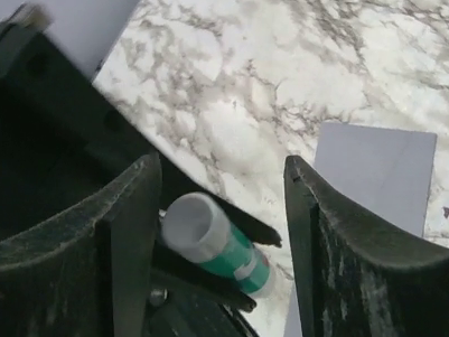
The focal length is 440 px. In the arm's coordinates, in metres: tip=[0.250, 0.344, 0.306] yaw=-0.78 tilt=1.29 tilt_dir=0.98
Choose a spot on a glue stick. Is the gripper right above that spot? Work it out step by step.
Glue stick: pixel (198, 231)
Where the gripper would land: (422, 228)
Error right in the image ≈ -0.006 m
Error up in the image ≈ -0.022 m
Image right, in the arm's axes = (cos(yaw), sin(yaw)) = (cos(-0.78), sin(-0.78)) = (0.711, -0.703)
Image up, in the arm's axes = (-sin(yaw), cos(yaw)) = (0.703, 0.711)
Move = error right × image right + error up × image up = -0.006 × (0.711, -0.703) + (-0.022) × (0.703, 0.711) = (-0.020, -0.011) m
Target = tip + move = (0.250, 0.344) + (-0.020, -0.011) = (0.230, 0.333) m
Distance to move = √((-0.020)² + (-0.011)²) = 0.023 m
Lined up (within 0.02 m)? 0.023 ≥ 0.02, so no
